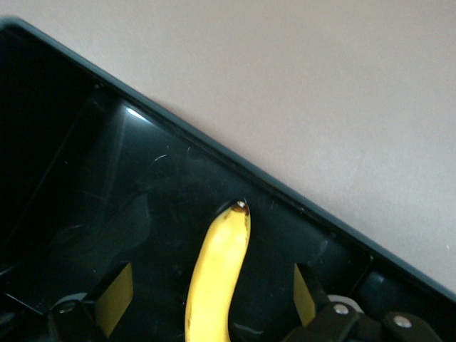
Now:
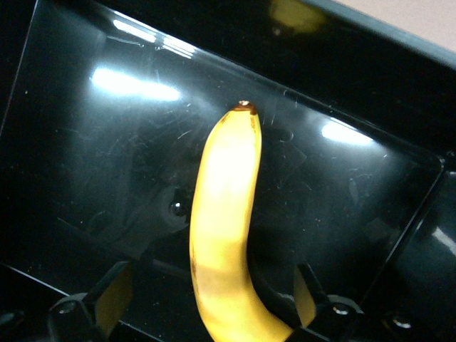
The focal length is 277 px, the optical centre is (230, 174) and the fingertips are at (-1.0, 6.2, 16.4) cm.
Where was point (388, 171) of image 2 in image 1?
[335, 259]
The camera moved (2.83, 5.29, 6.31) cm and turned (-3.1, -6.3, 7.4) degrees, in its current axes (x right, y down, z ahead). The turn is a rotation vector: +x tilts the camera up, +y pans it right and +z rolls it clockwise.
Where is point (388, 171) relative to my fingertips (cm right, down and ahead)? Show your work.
In image 1: (335, 259)
Lens distortion: small
With the camera's turn undone = (335, 259) rotated by (3.1, 6.3, -7.4) degrees = (379, 230)
Disparity in y = 230 − 171 = 59 px
Pixels from centre = 230 − 174 = 56 px
Depth = (focal length × move down − pixels from centre × move ahead) / disparity = (277 × 5.29 − 56 × 6.31) / 59 = (1465.33 − 353.36) / 59 = 1111.97 / 59 = 18.8 cm
Right of the camera ≈ 10.9 cm
Down from the camera ≈ -0.2 cm
Offset = (right, down, depth) − fingertips = (10.9, -0.2, 18.8) − (-1.0, 6.2, 16.4) = (11.9, -6.4, 2.4) cm
Would closing now pinch that exact spot? no
